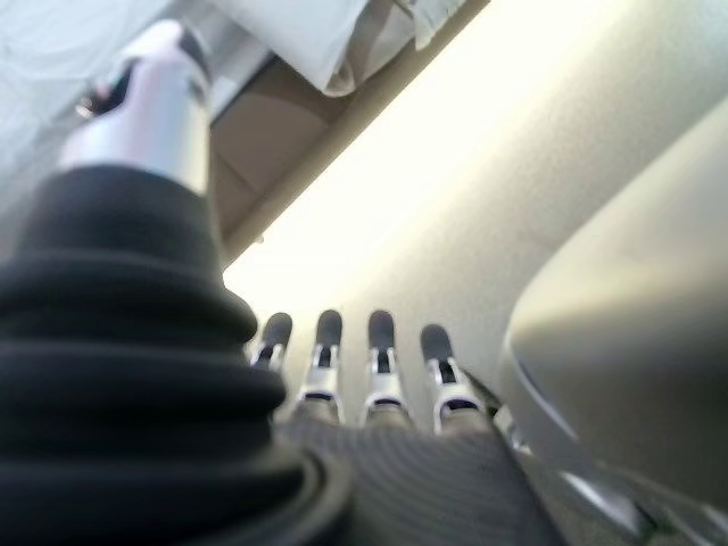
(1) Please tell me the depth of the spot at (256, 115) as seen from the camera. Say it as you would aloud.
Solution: Six hundred eleven millimetres.
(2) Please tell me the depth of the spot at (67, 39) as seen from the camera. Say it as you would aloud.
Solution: Five hundred thirty-one millimetres.
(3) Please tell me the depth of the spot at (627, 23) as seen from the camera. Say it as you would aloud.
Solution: Seven hundred two millimetres.
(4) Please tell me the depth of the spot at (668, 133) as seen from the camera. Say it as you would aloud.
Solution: Six hundred twenty-three millimetres.
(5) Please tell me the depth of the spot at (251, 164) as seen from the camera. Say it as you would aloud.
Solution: Five hundred ninety-five millimetres.
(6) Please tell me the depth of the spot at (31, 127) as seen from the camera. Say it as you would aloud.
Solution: Five hundred two millimetres.
